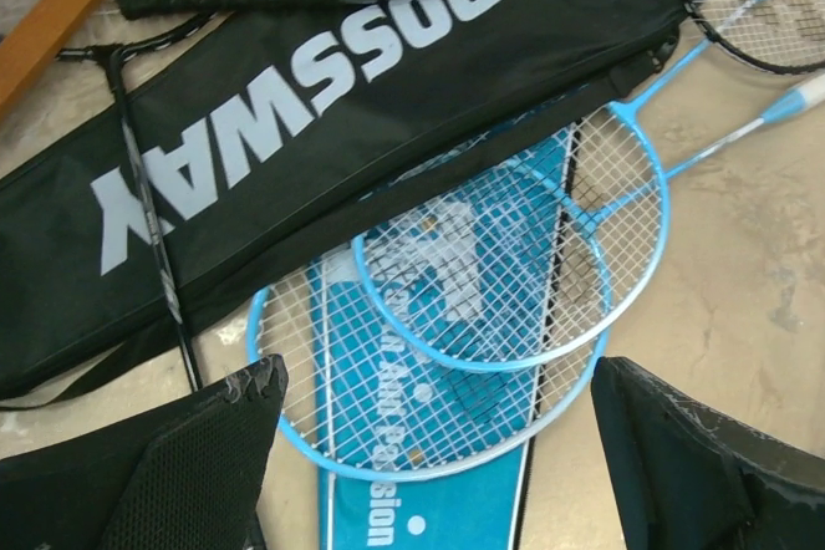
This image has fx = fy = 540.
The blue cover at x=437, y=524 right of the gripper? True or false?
false
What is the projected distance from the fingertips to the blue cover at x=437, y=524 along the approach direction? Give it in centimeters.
2.4 centimeters
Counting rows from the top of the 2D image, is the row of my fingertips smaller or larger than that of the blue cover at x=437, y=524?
smaller
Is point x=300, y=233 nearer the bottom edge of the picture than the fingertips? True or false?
false
